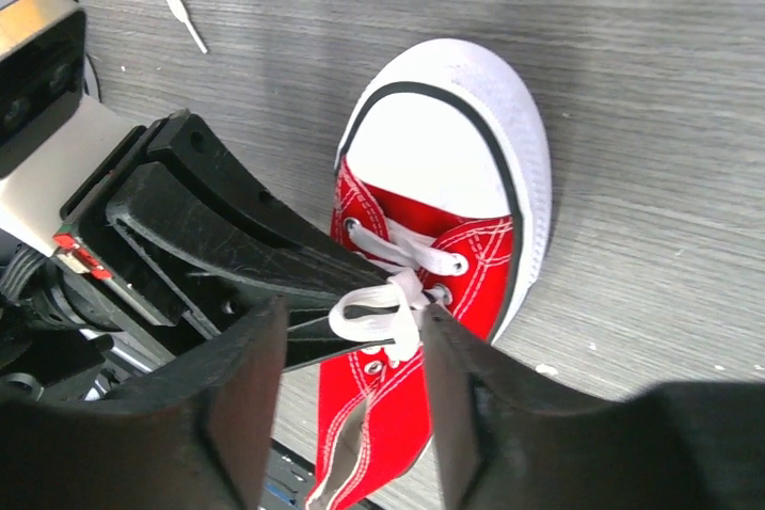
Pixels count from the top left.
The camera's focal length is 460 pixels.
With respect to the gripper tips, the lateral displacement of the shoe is 32 millimetres to the right.
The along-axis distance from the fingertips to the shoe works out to 36 millimetres.
